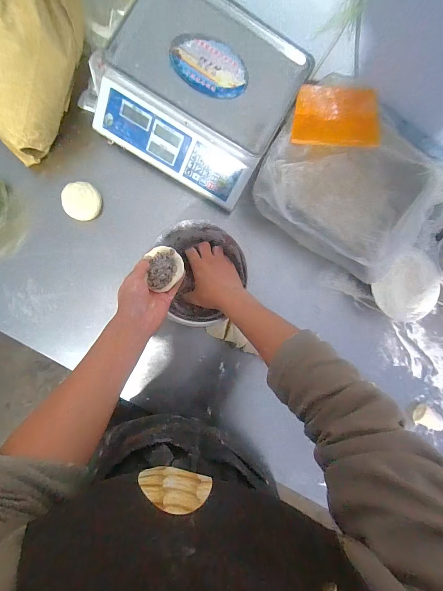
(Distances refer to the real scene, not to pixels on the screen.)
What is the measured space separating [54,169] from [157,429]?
567mm

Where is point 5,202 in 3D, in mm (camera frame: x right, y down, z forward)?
(-445, -192, 591)

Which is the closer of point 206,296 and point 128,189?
point 206,296

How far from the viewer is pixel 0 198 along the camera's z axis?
58.4 centimetres

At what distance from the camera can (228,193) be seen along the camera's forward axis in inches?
24.10

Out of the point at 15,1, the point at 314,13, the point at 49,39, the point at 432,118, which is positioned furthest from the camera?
the point at 432,118

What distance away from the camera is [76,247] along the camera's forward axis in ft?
2.050

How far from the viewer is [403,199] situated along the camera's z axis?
0.605m

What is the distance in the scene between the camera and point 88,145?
24.26 inches

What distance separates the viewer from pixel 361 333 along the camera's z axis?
2.314ft

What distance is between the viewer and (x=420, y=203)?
1.997 ft

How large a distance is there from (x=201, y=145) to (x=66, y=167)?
297 millimetres

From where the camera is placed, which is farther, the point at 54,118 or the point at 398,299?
the point at 398,299

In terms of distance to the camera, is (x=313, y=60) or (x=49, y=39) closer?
(x=49, y=39)

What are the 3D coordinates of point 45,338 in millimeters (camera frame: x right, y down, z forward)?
(-364, 89, 596)

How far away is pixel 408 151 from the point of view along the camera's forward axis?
58.9 cm

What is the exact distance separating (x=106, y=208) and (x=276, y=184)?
36.9 centimetres

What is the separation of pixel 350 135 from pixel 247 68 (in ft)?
0.806

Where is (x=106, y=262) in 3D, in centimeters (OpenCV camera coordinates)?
(-25.2, -7.1, 63.2)

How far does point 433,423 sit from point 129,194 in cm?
90.5

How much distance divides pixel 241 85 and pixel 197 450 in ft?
2.168

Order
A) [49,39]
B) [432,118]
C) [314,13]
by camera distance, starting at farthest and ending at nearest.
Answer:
[432,118] → [314,13] → [49,39]

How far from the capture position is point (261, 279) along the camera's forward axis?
0.697m
